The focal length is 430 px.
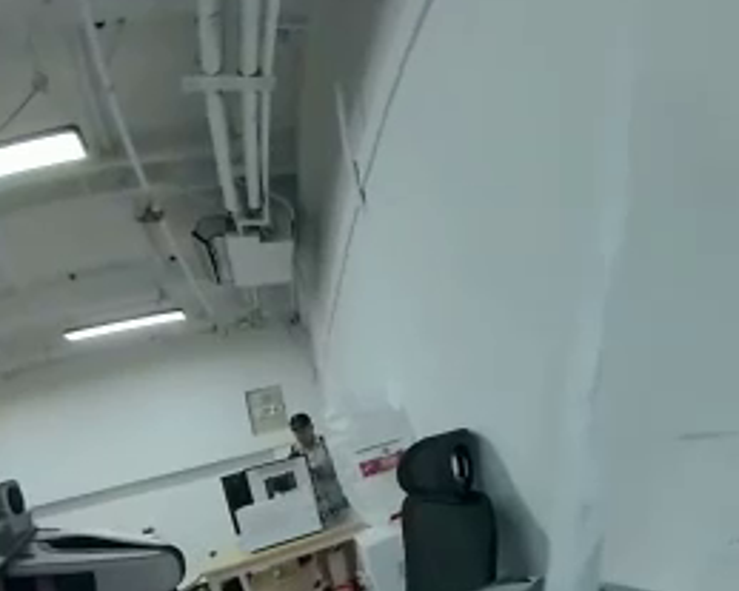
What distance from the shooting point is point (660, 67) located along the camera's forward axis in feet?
1.307

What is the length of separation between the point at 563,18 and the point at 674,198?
1.162 feet

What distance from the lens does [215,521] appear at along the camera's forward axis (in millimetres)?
5763

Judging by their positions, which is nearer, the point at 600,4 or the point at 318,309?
the point at 600,4

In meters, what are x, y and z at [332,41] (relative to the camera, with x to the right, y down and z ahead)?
(-0.271, -1.329, 2.334)

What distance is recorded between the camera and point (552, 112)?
0.610 m

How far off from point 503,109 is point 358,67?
51.99 inches

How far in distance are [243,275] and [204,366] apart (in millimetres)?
2551

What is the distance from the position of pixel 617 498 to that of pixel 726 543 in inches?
7.83

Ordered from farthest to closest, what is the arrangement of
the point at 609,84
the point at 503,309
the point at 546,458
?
the point at 503,309 → the point at 546,458 → the point at 609,84

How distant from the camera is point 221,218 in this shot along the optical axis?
152.60 inches

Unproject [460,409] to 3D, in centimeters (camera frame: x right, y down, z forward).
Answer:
(22.6, 29.6, 110.2)

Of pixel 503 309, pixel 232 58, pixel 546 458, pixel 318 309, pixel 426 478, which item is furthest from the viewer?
pixel 318 309

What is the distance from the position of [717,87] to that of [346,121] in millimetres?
1924

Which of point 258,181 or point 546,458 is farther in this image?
point 258,181

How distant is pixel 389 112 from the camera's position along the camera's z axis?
4.799 ft

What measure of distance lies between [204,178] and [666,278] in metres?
3.888

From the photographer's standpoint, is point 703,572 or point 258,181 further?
point 258,181

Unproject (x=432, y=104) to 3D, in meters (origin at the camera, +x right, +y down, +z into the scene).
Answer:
(0.130, -0.480, 1.090)

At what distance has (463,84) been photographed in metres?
0.906

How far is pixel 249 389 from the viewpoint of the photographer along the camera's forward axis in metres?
6.348

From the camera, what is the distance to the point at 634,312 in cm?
46.5

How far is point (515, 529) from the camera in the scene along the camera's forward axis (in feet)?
2.842
